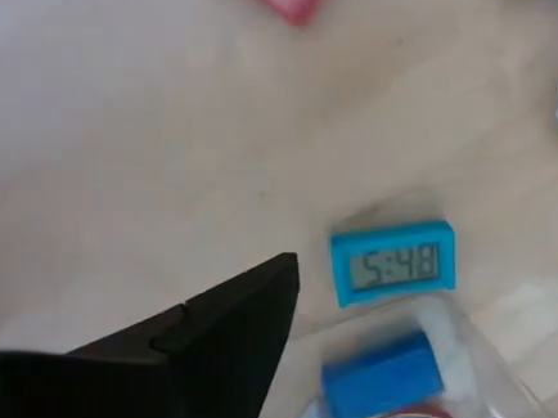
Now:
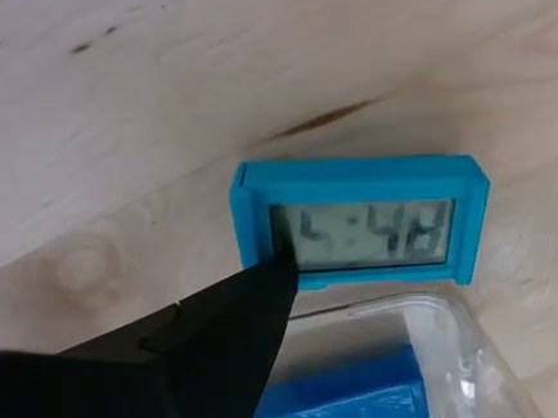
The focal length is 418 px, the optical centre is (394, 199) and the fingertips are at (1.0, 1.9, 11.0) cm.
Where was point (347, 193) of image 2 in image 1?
[384, 245]
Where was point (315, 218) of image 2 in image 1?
[371, 259]
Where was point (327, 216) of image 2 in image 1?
[376, 258]
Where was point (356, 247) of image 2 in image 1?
[392, 273]
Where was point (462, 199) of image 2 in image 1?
[441, 242]
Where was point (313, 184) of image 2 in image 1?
[369, 240]
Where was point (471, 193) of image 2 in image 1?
[445, 239]
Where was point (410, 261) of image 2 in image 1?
[421, 278]
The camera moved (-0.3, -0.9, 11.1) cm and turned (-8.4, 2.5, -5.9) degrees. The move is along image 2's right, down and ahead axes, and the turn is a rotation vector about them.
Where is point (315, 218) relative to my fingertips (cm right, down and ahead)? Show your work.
In image 1: (371, 259)
Lens distortion: small
Corrected for the turn = (371, 259) rotated by (8.4, -2.5, 5.9) degrees = (350, 194)
Shift in x = 350 - 315 = 35 px
Pixels from centre = 350 - 394 = -44 px
Depth = (focal length * move right - pixels from centre * move ahead) / shift = (418 * (-0.3) - (-44) * 11.1) / 35 = (-125.4 - (-488.4)) / 35 = 363 / 35 = 10.4 cm
Right of the camera = (x - centre x) * depth / focal length = (315 - 394) * 10.4 / 418 = -2.0 cm
Down from the camera = (y - centre y) * depth / focal length = (218 - 199) * 10.4 / 418 = 0.5 cm
From the fingertips = (right, down, depth) - fingertips = (-2.0, 0.5, 10.4) - (1.0, 1.9, 11.0) = (-3.0, -1.4, -0.6) cm
If I closed now, would that point be between the fingertips? maybe
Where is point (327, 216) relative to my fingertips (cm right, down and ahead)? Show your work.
In image 1: (376, 258)
Lens distortion: small
Corrected for the turn = (376, 258) rotated by (8.4, -2.5, 5.9) degrees = (355, 193)
Shift in x = 355 - 327 = 28 px
Pixels from centre = 355 - 394 = -39 px
Depth = (focal length * move right - pixels from centre * move ahead) / shift = (418 * (-0.3) - (-39) * 11.1) / 28 = (-125.4 - (-432.9)) / 28 = 307.5 / 28 = 11.0 cm
Right of the camera = (x - centre x) * depth / focal length = (327 - 394) * 11.0 / 418 = -1.8 cm
Down from the camera = (y - centre y) * depth / focal length = (216 - 199) * 11.0 / 418 = 0.4 cm
From the fingertips = (right, down, depth) - fingertips = (-1.8, 0.4, 11.0) - (1.0, 1.9, 11.0) = (-2.8, -1.5, 0.0) cm
If I closed now, would that point be between the fingertips? maybe
